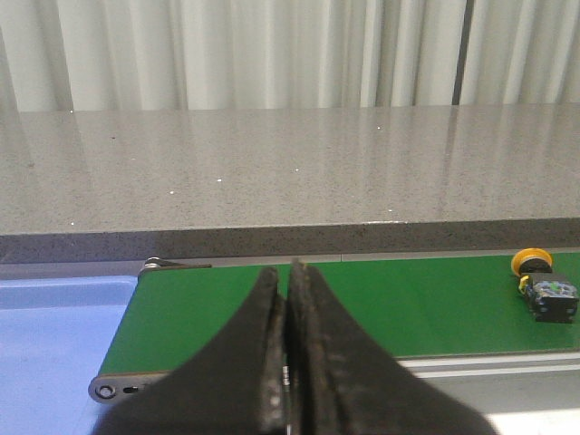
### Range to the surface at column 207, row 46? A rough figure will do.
Around 105 cm.

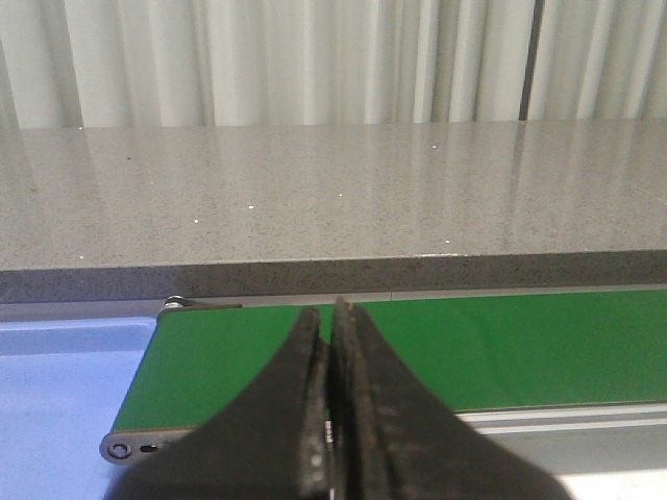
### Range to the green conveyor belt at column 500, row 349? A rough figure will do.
Around 43 cm.

